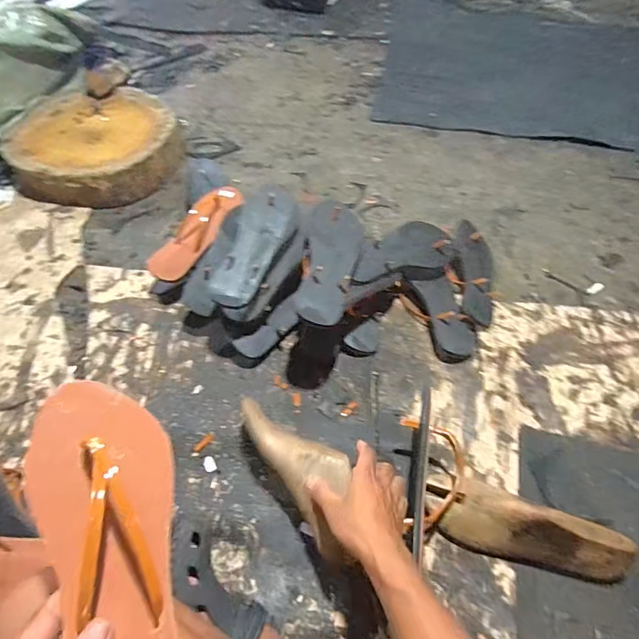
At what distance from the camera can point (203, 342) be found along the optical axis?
751mm

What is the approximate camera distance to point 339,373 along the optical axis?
0.72 m

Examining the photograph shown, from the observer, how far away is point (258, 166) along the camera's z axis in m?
1.03

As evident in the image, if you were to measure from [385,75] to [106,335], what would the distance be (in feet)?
3.33

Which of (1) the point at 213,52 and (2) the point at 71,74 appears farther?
(1) the point at 213,52

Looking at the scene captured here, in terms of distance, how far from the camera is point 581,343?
0.73 m

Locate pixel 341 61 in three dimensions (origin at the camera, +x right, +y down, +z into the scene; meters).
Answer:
(0.065, -0.760, 1.306)

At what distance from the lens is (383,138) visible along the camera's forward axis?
108.5 centimetres

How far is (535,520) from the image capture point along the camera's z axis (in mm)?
527

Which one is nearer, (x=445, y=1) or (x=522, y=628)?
(x=522, y=628)

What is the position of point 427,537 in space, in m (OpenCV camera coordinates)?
(0.143, 0.289, 0.587)

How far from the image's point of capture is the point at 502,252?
34.79 inches

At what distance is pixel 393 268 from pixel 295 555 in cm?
44.6

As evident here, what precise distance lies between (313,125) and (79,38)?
0.63 metres

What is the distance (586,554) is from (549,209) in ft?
2.31

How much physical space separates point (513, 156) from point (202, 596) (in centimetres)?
106.1

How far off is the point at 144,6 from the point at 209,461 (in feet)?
5.01

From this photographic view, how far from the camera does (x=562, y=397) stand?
2.252ft

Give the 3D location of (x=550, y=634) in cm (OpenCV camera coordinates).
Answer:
(27.1, 36.8, 52.0)

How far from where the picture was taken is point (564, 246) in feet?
2.94

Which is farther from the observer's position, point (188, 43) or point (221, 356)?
point (188, 43)

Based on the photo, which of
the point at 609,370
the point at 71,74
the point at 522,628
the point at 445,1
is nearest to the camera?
the point at 522,628

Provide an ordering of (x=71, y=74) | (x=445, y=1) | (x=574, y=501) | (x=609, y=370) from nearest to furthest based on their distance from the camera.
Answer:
(x=574, y=501) < (x=609, y=370) < (x=71, y=74) < (x=445, y=1)
